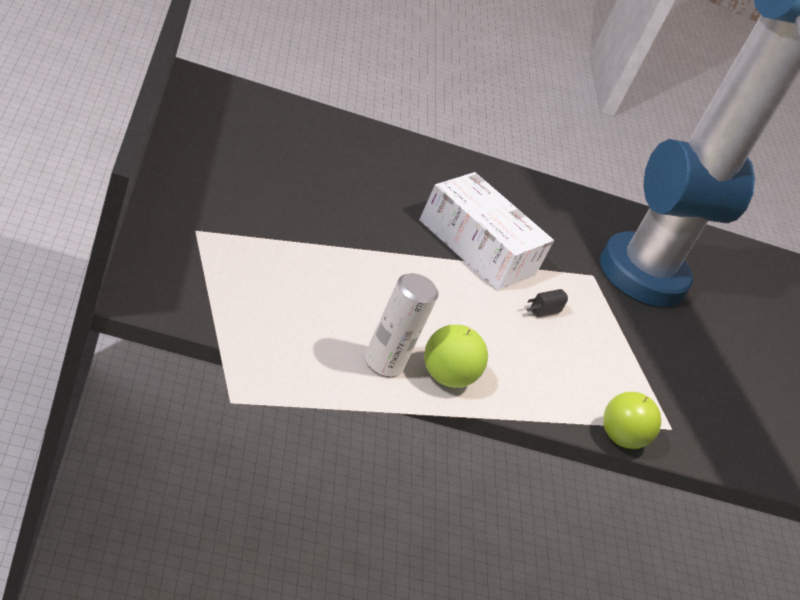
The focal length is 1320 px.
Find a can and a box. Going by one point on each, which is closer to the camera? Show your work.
Can: at (401, 324), depth ≈ 159.3 cm
Box: at (486, 230), depth ≈ 185.4 cm
Comparison: 159.3 < 185.4
Answer: can
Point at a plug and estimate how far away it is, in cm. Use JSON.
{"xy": [548, 302], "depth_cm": 183.7}
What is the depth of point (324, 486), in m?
2.44
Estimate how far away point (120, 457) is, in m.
2.33
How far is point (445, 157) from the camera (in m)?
2.10
